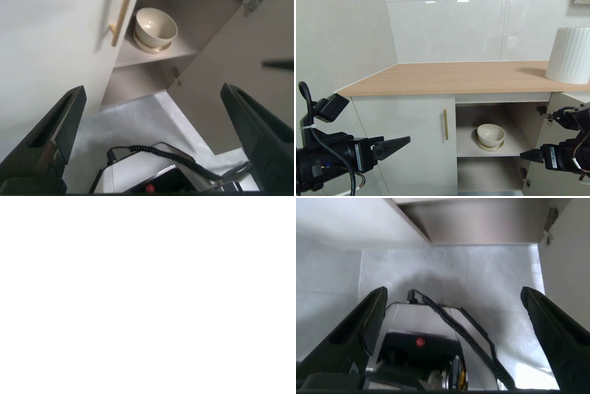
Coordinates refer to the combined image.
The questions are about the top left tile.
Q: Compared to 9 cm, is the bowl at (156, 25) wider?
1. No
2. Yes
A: 2
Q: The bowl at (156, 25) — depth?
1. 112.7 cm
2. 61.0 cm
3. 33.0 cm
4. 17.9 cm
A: 2
